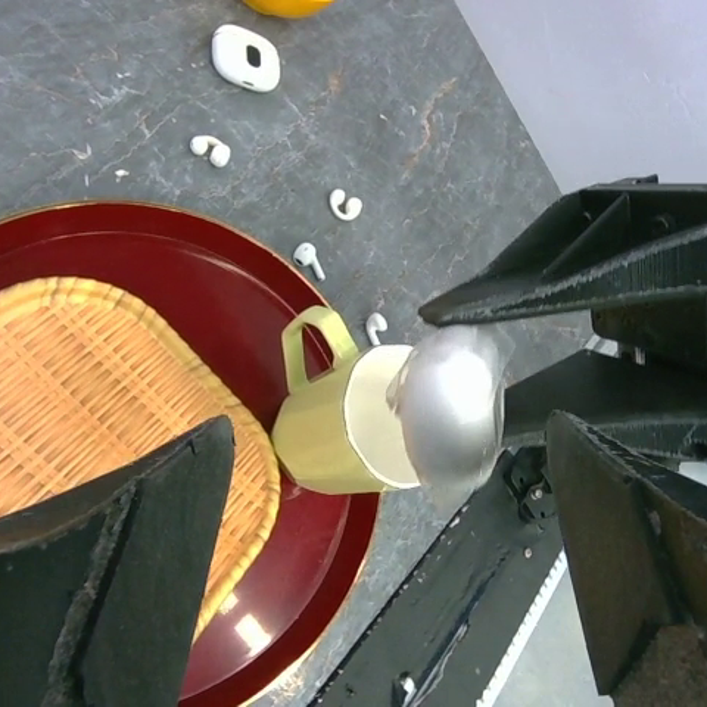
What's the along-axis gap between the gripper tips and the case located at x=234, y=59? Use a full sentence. The forward offset of the case located at x=234, y=59 from the gripper's fingertips along the gripper's pointing direction is 36.9cm.
